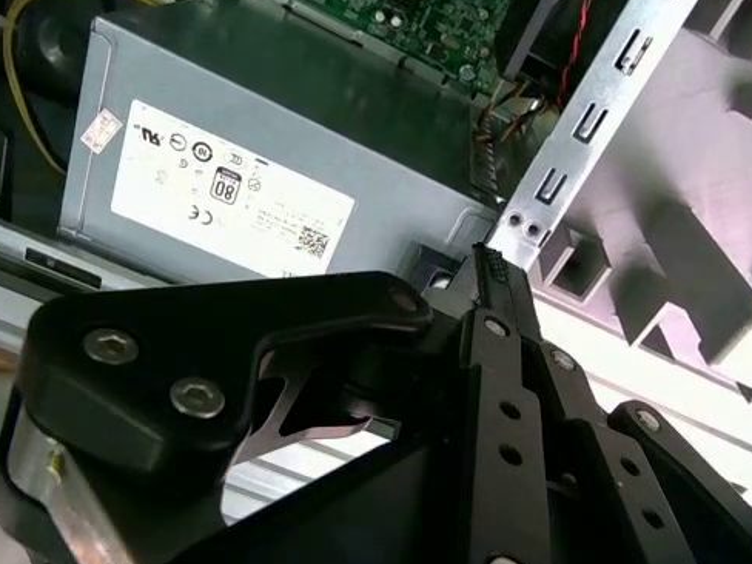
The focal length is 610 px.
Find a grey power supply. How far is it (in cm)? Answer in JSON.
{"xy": [248, 161], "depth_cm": 20.4}
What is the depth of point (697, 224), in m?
0.34
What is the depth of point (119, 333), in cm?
8.0
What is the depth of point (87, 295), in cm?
8.2
